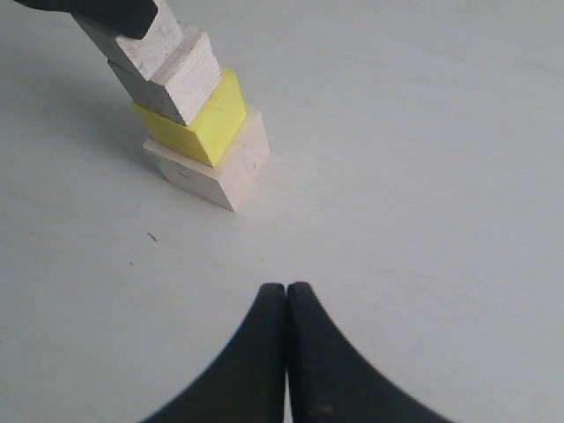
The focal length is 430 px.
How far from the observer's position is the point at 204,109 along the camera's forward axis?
32.8 centimetres

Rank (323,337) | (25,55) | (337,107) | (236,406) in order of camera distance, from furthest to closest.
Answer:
(25,55)
(337,107)
(323,337)
(236,406)

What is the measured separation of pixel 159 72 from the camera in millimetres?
281

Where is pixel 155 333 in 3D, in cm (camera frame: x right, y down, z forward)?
(-11.5, 12.8, 40.2)

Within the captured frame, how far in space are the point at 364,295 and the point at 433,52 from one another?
0.289m

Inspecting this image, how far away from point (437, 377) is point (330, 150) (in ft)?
0.766

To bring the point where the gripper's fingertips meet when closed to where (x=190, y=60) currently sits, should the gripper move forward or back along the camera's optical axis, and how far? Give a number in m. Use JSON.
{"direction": "forward", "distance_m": 0.172}

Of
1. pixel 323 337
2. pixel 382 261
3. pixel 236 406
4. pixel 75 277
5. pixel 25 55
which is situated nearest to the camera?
pixel 236 406

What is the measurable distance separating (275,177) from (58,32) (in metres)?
0.362

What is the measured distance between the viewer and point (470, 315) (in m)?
0.379

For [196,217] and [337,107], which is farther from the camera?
[337,107]

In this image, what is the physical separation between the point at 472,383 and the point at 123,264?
0.332 meters

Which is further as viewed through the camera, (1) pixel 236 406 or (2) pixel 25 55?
(2) pixel 25 55

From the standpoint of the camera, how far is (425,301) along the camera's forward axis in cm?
38.7

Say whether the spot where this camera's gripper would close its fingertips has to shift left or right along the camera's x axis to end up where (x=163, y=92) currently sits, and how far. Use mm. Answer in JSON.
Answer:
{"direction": "left", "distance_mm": 79}

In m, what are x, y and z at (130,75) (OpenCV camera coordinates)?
(-0.100, -0.080, 0.291)

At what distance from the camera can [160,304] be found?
0.412m

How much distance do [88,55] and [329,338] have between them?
0.563 meters

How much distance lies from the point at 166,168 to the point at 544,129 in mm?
379

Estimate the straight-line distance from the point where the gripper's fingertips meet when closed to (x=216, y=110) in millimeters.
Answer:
243

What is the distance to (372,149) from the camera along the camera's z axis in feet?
1.488

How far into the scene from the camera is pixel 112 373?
1.287 feet

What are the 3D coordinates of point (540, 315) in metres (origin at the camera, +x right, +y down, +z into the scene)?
(0.221, 0.102, 0.373)

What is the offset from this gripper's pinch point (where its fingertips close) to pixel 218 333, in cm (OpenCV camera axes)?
(-5.9, 9.2, 27.5)

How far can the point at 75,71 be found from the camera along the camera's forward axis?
53.9cm

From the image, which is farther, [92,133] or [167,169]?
[92,133]

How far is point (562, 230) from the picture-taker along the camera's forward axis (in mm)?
399
